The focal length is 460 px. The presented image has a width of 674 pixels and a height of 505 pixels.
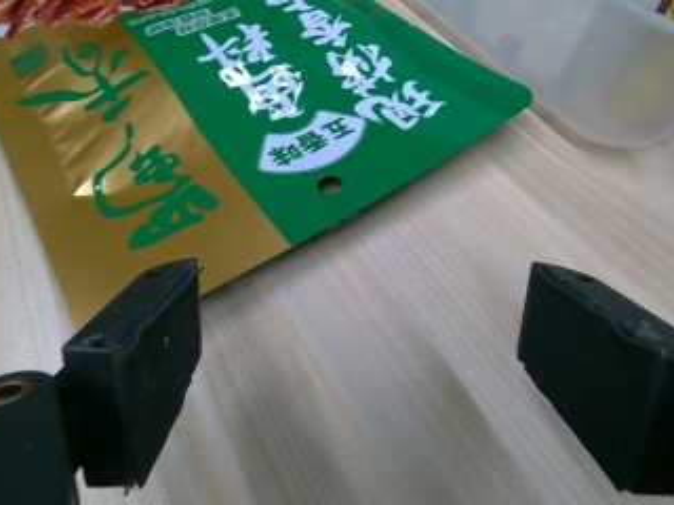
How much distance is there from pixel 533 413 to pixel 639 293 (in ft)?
0.175

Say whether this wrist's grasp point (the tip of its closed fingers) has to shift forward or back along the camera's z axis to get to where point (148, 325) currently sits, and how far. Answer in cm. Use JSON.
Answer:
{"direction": "back", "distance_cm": 4.5}

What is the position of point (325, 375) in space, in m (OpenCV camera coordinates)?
(-0.003, 0.033, 0.121)

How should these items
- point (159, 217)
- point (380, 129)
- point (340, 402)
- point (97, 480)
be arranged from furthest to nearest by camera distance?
point (380, 129), point (159, 217), point (340, 402), point (97, 480)

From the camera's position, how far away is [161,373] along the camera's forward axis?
7.2 cm

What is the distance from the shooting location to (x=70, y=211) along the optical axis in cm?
14.2

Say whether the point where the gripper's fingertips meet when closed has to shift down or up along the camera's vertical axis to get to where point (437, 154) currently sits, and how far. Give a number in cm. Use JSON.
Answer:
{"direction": "up", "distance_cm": 4.0}

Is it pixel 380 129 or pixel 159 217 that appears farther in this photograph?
pixel 380 129

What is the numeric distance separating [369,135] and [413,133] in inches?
0.62

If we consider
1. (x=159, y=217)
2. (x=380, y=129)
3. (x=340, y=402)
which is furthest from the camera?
(x=380, y=129)

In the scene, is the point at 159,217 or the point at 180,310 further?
the point at 159,217

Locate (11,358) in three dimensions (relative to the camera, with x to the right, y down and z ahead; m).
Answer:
(-0.088, 0.029, 0.119)

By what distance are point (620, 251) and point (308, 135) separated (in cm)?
10.7

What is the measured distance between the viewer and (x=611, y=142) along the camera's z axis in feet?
0.526

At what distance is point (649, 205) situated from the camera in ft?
0.514

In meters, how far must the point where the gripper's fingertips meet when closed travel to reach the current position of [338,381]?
0.029

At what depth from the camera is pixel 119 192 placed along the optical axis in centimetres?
14.7

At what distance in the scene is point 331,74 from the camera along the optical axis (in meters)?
0.176

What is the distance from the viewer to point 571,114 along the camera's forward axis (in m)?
0.161

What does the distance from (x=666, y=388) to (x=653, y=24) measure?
0.103m

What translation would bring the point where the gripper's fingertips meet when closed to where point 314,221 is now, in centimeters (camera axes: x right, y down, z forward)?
(-1.0, -1.6, 3.1)

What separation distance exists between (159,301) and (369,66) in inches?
5.46

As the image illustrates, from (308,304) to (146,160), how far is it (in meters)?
0.077

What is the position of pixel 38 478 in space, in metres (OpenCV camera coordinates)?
(-0.030, 0.022, 0.044)

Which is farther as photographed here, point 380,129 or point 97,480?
point 380,129

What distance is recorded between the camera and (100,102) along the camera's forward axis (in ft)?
0.547

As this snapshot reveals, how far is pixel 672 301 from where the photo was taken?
0.455 ft
